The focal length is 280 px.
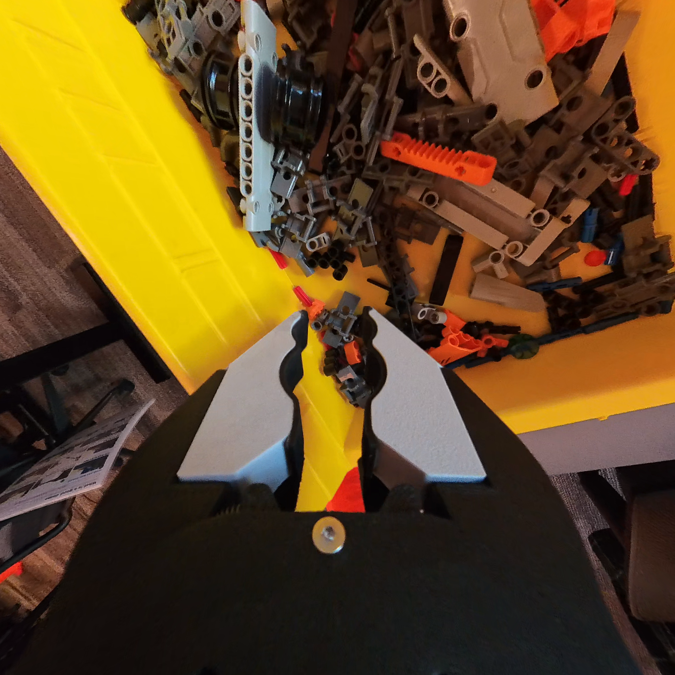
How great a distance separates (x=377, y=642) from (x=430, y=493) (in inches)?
1.14

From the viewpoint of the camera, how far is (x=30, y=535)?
116.9 centimetres

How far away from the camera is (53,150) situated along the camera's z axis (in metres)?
0.10

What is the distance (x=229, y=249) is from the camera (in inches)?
6.00

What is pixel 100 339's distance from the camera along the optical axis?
1085 millimetres

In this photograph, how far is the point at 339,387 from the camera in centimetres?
20.1

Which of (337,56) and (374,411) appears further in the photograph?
(337,56)

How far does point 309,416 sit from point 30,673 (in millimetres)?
129

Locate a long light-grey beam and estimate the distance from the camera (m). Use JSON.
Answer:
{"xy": [252, 139], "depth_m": 0.133}

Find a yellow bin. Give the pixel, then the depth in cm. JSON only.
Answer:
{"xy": [146, 182], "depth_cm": 12.3}

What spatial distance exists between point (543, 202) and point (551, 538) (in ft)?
0.47

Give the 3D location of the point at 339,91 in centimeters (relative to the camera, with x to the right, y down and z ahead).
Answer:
(0.1, -11.3, 13.1)

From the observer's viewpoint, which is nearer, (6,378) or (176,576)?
(176,576)

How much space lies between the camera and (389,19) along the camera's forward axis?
0.11m

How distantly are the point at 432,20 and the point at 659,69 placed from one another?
0.09 metres

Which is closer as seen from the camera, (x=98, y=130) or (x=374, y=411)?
(x=374, y=411)

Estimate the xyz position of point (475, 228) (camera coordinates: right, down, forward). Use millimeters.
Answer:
(69, -54, 141)

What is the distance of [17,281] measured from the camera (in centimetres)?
126.1

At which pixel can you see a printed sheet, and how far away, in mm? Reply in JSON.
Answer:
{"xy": [65, 467], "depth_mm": 758}

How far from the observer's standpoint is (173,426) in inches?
2.94

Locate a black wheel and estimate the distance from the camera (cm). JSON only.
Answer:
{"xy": [292, 95], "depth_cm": 12.3}

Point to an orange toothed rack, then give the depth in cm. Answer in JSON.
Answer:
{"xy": [438, 160], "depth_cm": 12.3}
